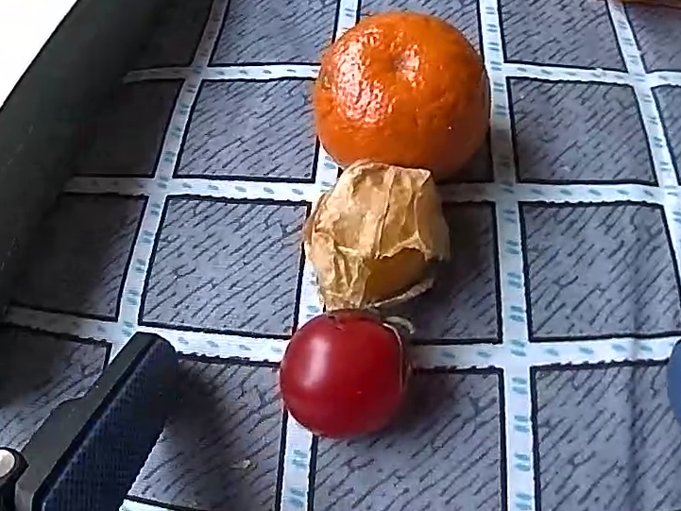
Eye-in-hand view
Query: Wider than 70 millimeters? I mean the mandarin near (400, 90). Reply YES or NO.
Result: NO
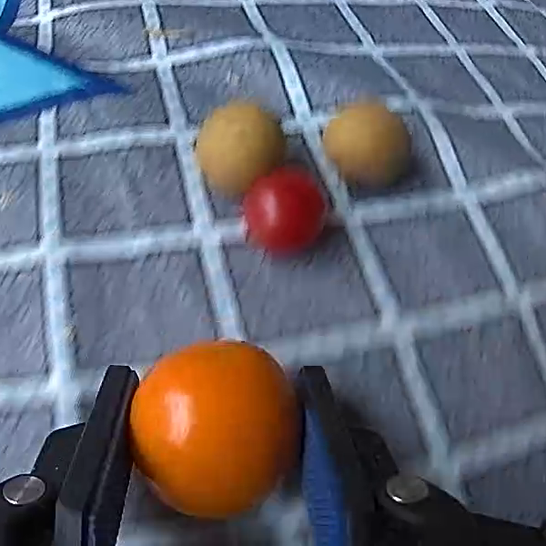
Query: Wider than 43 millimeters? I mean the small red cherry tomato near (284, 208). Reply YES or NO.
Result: NO
